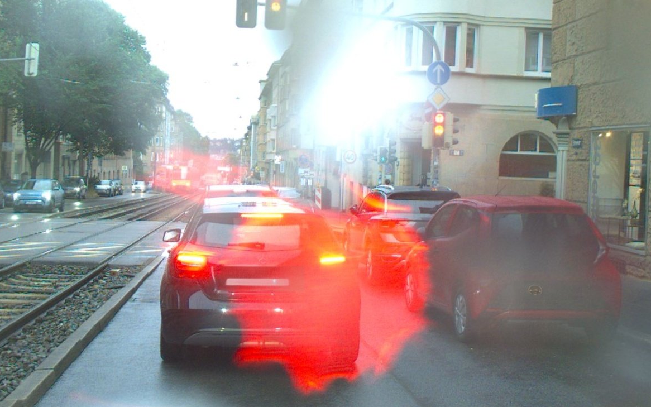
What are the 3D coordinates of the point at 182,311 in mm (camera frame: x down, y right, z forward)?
(853, -1188, 7416)

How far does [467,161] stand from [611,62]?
59.1 feet

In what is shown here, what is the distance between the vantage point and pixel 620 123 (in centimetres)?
1657

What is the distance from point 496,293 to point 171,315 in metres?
3.44

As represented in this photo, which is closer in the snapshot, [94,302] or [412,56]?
[94,302]

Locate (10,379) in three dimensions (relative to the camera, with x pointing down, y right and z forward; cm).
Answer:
(131, -246, 689)

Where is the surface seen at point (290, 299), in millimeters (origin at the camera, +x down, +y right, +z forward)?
(760, -295, 7505)

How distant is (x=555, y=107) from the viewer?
18.8 meters

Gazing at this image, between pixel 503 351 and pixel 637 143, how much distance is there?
9474 mm

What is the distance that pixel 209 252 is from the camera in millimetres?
7559

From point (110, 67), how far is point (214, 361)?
52.4 m

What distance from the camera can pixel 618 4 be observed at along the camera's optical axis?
17.1 meters

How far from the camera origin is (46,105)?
53.9 meters

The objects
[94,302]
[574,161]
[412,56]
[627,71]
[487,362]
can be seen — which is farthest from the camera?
[412,56]

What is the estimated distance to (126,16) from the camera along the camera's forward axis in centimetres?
7778

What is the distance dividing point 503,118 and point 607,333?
26257 millimetres

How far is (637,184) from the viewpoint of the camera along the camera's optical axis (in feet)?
63.9

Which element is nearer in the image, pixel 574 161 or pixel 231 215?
pixel 231 215

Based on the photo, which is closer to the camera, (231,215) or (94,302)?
(231,215)

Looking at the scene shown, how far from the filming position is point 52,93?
5332cm

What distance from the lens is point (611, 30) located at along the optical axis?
17.1 m

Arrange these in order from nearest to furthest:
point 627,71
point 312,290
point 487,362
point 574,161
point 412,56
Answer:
point 312,290, point 487,362, point 627,71, point 574,161, point 412,56

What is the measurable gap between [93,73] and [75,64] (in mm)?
2256
